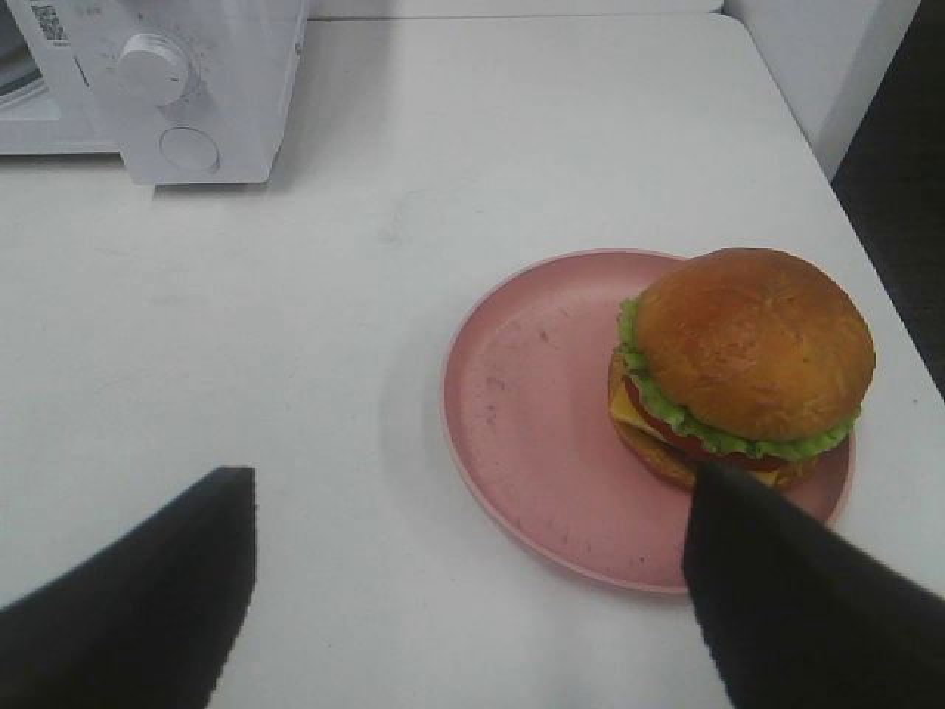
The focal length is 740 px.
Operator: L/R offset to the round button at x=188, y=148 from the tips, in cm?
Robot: Estimate: 17.8 cm left.
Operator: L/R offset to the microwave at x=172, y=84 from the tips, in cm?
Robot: Estimate: 16.7 cm left.
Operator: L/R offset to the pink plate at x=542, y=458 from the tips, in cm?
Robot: Estimate: 4.1 cm right.
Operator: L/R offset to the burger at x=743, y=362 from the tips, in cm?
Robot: Estimate: 11.7 cm right.
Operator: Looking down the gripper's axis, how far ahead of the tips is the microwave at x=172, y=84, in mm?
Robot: Looks like 356 mm.
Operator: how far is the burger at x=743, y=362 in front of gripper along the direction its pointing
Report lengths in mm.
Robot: Roughly 179 mm.
